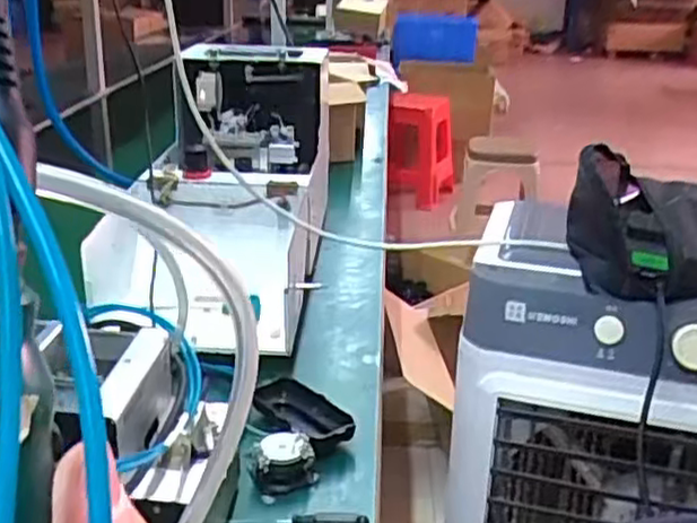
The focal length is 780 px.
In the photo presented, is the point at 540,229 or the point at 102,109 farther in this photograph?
the point at 102,109

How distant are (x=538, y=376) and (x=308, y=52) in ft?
2.040

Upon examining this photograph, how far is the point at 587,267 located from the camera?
29.19 inches

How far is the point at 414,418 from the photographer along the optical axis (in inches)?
81.29

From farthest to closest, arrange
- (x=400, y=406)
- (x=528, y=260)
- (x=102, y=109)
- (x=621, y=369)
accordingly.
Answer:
(x=400, y=406) → (x=102, y=109) → (x=528, y=260) → (x=621, y=369)

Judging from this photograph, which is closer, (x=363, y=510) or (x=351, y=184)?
(x=363, y=510)

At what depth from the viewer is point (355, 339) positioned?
0.923 meters

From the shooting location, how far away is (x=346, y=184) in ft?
4.917

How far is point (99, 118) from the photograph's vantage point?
1.862m

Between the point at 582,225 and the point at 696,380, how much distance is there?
0.593 ft

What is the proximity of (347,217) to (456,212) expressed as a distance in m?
1.580

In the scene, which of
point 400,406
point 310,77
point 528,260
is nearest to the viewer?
point 528,260

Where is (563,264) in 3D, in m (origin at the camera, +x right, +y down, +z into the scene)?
(0.213, 0.003, 0.772)

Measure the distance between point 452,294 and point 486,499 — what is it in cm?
130.5

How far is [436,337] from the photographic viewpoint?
2061mm

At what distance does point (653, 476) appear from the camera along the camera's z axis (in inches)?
29.08

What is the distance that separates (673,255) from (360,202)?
83.1 centimetres

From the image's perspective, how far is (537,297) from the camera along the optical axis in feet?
2.392

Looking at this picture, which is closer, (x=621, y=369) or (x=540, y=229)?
(x=621, y=369)

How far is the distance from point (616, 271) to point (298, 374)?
12.73 inches

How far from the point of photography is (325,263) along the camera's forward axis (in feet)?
3.507

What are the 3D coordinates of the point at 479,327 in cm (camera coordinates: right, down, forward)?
(12.3, 6.2, 73.3)

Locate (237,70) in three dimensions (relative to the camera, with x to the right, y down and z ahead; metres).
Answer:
(-0.144, -0.248, 1.006)
